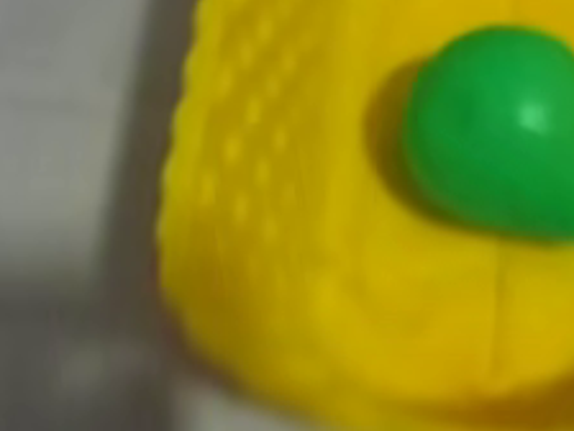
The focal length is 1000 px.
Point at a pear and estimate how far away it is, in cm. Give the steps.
Position in the image: (511, 142)
Opposite edges: (511, 235), (561, 41)
Apparent size = √((561 − 511)² + (235 − 41)²) = 200 px
Physical size ≈ 6.8 cm
Depth = focal length × physical size / apparent size = 1000 × 6.8 / 200 = 34.0 cm
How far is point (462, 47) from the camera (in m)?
0.319
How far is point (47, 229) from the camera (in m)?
0.360
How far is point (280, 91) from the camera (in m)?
0.328
